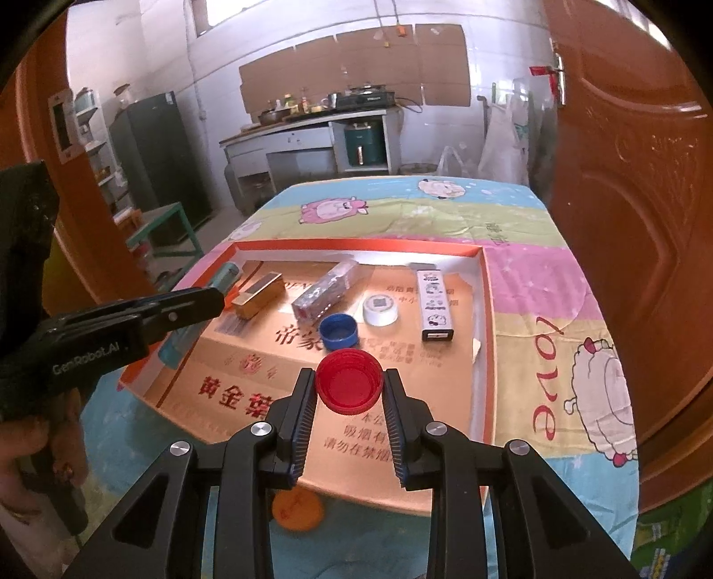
If a cord tied at the lens exactly reached the white cap at x=379, y=308, would it be too short for the red cap at x=350, y=378? -> No
If a ripple spread out evenly in all directions from the camera, which object would it pass second, the white cap at x=379, y=308 or the red cap at x=350, y=378? -> The white cap
